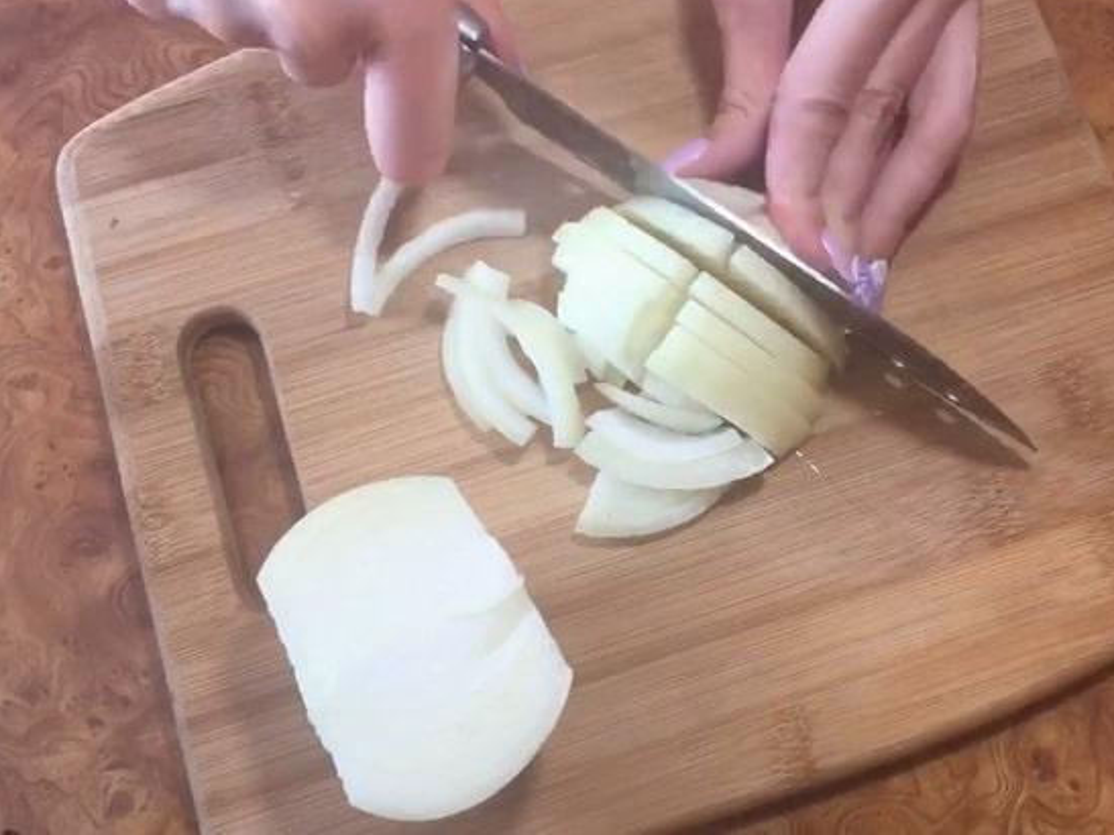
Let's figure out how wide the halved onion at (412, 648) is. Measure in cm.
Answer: About 7.8 cm across.
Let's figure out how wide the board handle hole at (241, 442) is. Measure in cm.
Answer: About 2.1 cm across.
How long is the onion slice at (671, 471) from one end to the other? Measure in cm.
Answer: My estimate is 4.6 cm.
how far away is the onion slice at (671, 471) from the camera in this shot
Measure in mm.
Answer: It's roughly 611 mm from the lens.
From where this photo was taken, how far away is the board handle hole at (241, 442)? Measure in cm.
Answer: I'd estimate 63.5 cm.
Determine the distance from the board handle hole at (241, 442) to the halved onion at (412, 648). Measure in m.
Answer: About 0.084 m, straight-line.
